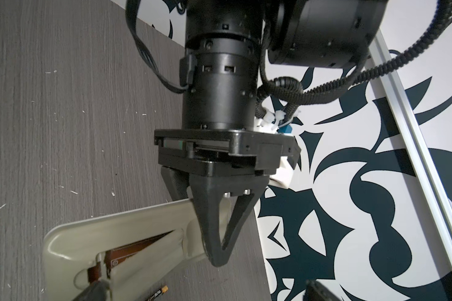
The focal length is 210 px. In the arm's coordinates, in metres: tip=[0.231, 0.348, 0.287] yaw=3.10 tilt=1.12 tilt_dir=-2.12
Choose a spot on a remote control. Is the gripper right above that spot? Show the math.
Remote control: pixel (120, 226)
Where the gripper would land: (143, 288)
Error right in the image ≈ -0.023 m
Error up in the image ≈ 0.032 m
Image right, in the arm's axes = (cos(yaw), sin(yaw)) = (cos(3.10), sin(3.10)) = (-0.999, 0.042)
Image up, in the arm's axes = (-sin(yaw), cos(yaw)) = (-0.042, -0.999)
Move = error right · image right + error up · image up = -0.023 · (-0.999, 0.042) + 0.032 · (-0.042, -0.999) = (0.022, -0.033) m
Target = tip + move = (0.231, 0.348) + (0.022, -0.033) = (0.253, 0.315) m
Length of the move = √(0.022² + (-0.033)²) = 0.040 m
Lined up (within 0.02 m)? 0.040 ≥ 0.02, so no
